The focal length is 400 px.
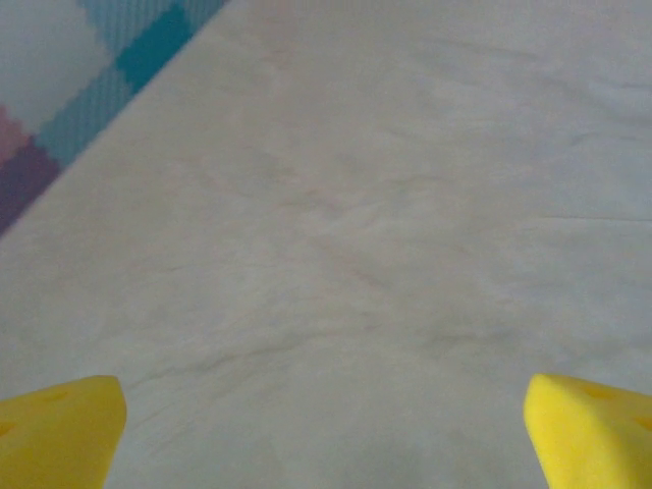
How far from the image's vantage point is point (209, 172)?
21.7 cm

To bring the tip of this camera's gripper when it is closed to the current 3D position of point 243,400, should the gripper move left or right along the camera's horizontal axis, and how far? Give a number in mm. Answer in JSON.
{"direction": "left", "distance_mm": 31}

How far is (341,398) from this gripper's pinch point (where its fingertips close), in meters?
0.063

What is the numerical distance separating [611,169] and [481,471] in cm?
14.8

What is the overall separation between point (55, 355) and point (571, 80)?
293 millimetres

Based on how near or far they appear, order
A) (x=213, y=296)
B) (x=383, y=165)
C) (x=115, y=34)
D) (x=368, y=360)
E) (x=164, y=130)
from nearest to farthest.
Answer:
1. (x=368, y=360)
2. (x=213, y=296)
3. (x=383, y=165)
4. (x=164, y=130)
5. (x=115, y=34)

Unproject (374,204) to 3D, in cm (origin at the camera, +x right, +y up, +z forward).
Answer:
(2.6, 2.0, 19.3)

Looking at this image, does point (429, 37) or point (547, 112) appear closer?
point (547, 112)

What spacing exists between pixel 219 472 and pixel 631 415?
0.129 meters

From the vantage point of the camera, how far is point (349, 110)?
227 mm

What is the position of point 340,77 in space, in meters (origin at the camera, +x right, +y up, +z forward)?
(0.012, 0.102, 0.242)

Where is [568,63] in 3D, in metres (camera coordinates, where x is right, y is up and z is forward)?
(0.140, 0.103, 0.223)

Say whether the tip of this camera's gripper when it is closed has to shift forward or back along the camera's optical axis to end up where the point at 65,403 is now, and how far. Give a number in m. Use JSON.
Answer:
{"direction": "back", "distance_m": 0.018}

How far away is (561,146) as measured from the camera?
19.6 centimetres

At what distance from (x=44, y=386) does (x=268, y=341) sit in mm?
99

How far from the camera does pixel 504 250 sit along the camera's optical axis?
6.79 inches

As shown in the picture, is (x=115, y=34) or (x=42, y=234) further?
(x=115, y=34)

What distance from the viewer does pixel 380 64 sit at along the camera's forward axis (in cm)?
24.4

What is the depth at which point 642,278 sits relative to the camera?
0.158 metres

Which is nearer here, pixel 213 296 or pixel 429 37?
pixel 213 296

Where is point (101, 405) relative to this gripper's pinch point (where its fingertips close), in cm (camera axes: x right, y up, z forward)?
(-4.7, 0.1, -0.8)

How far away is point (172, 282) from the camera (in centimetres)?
18.6

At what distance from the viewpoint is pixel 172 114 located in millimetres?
246

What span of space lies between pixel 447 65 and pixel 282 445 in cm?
22.0

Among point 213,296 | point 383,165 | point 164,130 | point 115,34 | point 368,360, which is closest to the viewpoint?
point 368,360

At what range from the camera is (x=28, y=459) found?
0.064 m

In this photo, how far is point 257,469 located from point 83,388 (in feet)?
0.277
